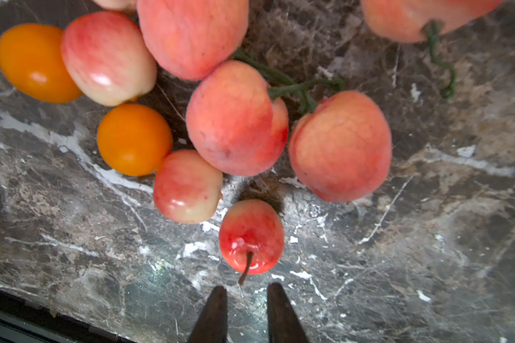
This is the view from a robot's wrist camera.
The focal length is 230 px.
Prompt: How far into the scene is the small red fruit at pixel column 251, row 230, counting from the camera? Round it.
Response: The depth is 4 in.

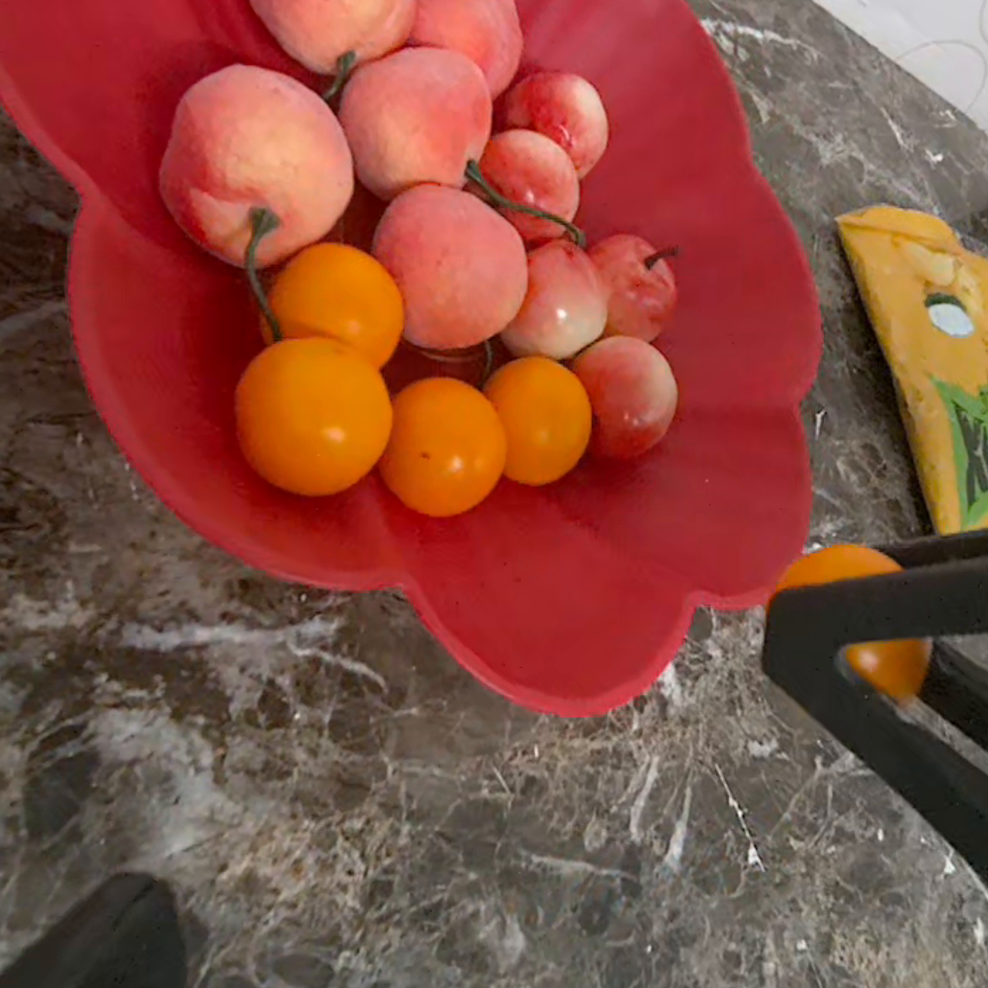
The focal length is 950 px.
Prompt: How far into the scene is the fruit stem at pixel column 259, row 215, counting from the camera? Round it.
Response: The depth is 8 in.

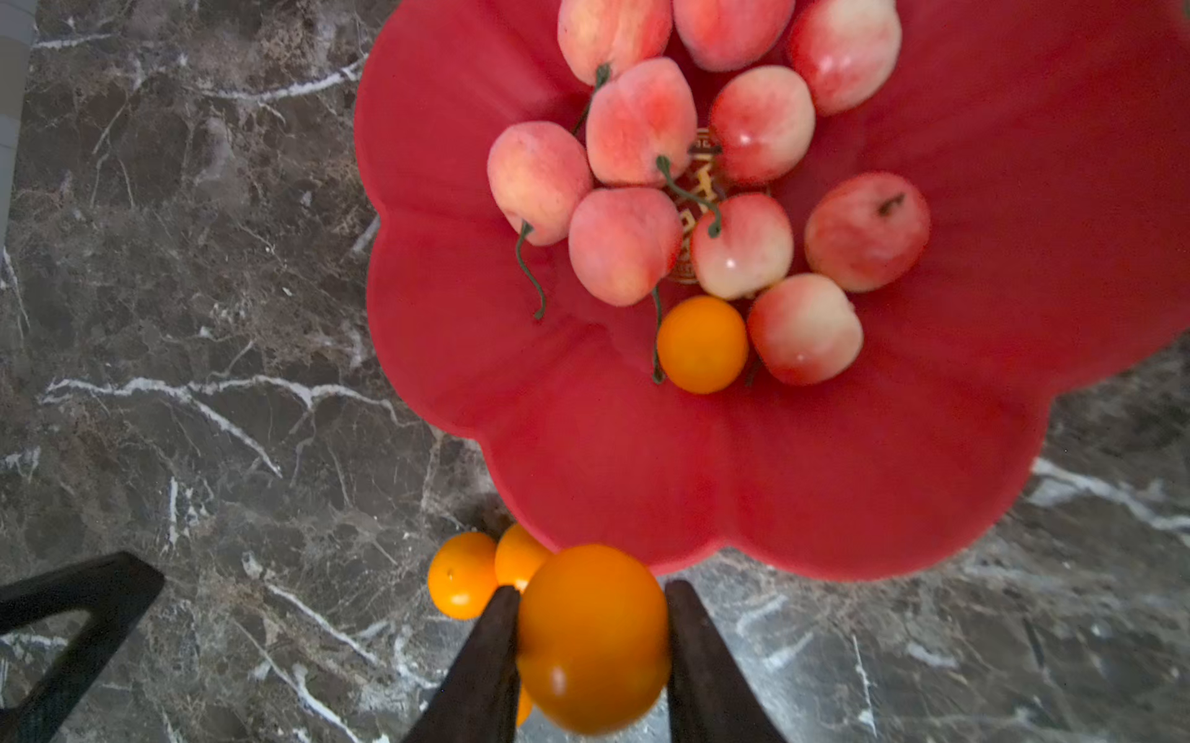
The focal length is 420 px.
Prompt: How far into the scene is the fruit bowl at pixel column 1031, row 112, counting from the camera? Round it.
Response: The depth is 5 in.

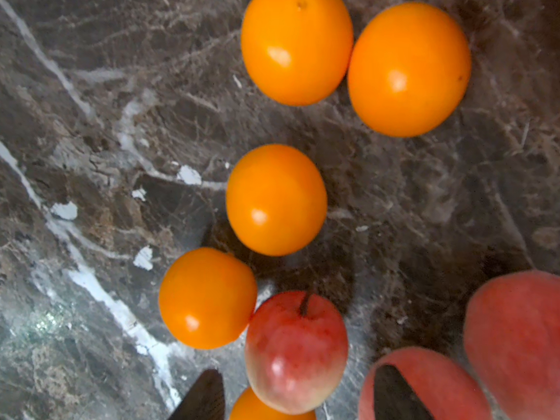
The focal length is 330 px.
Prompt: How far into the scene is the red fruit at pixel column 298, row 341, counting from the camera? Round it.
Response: The depth is 4 in.

